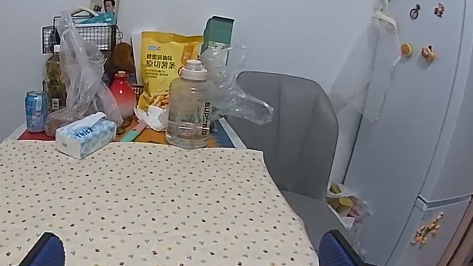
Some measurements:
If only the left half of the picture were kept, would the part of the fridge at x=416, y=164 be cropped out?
Yes
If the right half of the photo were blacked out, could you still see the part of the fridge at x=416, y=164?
No
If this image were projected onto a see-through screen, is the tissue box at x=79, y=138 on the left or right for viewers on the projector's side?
Left
